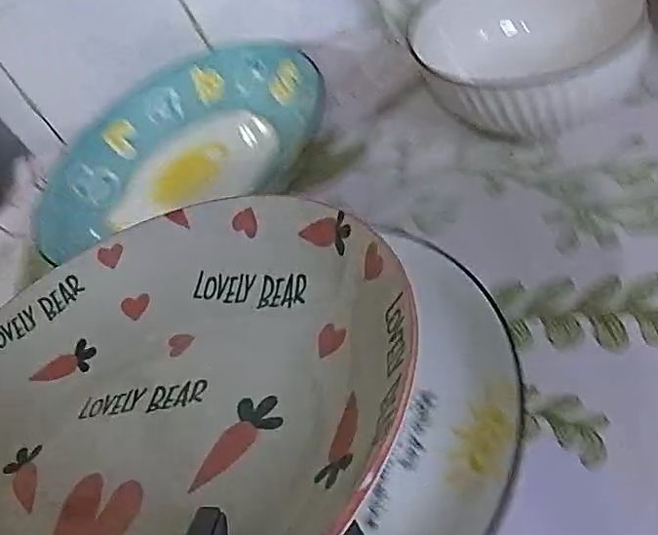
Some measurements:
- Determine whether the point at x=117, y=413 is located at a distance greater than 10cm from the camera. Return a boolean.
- True
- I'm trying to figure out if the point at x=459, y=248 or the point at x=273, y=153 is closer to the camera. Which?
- The point at x=459, y=248
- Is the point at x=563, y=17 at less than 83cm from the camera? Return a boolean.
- True
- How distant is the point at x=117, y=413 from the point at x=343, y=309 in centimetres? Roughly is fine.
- Around 8cm
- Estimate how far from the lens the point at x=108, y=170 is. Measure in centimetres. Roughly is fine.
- Around 48cm
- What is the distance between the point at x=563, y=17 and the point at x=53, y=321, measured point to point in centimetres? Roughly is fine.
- Around 30cm
